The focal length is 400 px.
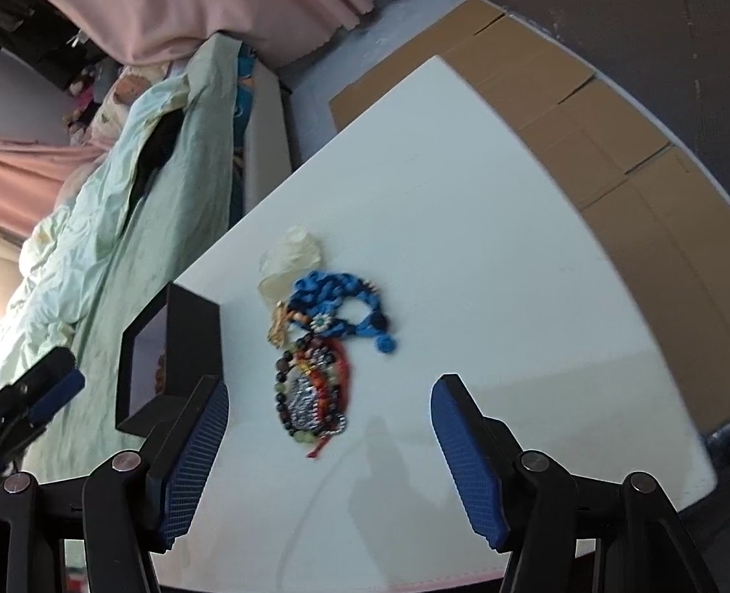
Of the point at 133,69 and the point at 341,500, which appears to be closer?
the point at 341,500

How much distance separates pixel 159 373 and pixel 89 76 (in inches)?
104.56

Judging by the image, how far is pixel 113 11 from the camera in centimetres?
102.2

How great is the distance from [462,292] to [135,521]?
0.18m

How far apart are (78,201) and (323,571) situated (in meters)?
1.48

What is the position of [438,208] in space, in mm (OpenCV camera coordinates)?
(46, -54, 241)

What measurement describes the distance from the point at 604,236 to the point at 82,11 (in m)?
1.83

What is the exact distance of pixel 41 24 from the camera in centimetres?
123.4

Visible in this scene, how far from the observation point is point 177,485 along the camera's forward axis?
2.83 inches

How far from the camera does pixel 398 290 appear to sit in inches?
9.41

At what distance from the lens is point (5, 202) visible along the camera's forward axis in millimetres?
1564

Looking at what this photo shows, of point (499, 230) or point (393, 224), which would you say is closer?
point (499, 230)

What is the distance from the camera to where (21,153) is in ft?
4.47

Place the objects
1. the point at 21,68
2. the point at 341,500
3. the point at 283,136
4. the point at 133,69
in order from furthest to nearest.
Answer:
the point at 21,68
the point at 133,69
the point at 283,136
the point at 341,500

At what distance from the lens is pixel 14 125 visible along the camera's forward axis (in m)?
1.41

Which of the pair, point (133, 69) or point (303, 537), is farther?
point (133, 69)

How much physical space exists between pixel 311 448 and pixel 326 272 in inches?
4.62

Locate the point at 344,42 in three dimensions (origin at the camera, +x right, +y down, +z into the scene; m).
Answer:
(-0.064, -1.095, 1.473)

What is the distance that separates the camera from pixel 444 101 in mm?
272

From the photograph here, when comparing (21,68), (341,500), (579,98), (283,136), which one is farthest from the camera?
(21,68)

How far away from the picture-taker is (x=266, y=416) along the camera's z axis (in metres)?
0.27

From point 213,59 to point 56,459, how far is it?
1222 mm

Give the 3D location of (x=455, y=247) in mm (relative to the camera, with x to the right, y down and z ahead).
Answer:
(51, -27, 223)
